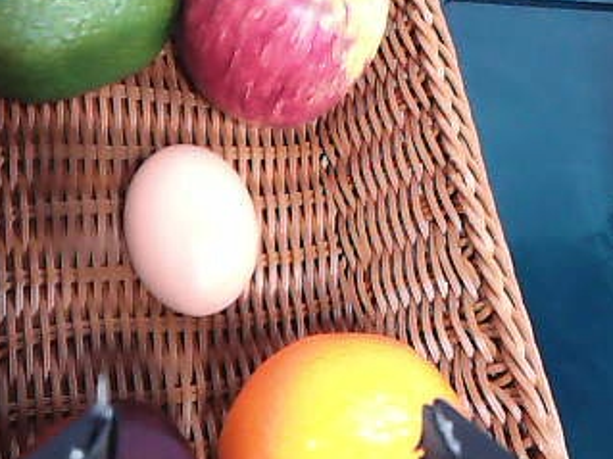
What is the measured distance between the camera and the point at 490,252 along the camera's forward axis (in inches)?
11.70

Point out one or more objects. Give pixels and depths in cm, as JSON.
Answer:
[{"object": "egg", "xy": [191, 231], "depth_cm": 27.5}, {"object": "apple", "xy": [283, 12], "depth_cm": 28.2}, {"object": "green fruit", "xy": [64, 8], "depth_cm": 27.1}]

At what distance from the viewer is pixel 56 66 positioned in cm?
27.8

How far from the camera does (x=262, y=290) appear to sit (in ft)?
1.045

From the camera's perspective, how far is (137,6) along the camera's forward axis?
286 mm

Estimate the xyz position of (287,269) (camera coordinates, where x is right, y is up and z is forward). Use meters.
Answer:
(-0.007, -0.015, 0.325)

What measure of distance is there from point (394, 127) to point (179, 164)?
3.45 inches

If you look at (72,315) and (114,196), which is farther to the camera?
(114,196)

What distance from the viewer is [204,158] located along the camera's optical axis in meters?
0.291

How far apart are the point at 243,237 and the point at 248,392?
0.051 metres

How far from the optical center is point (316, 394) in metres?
0.251

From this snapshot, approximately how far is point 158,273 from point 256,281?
2.12 inches

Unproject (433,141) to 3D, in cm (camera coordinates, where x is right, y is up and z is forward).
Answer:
(4.6, 3.2, 31.6)

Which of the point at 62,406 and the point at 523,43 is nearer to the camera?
the point at 62,406

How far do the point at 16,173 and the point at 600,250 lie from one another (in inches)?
9.89

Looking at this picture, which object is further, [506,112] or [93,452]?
[506,112]

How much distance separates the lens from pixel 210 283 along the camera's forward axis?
0.894 feet

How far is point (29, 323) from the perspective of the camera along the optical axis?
283 mm
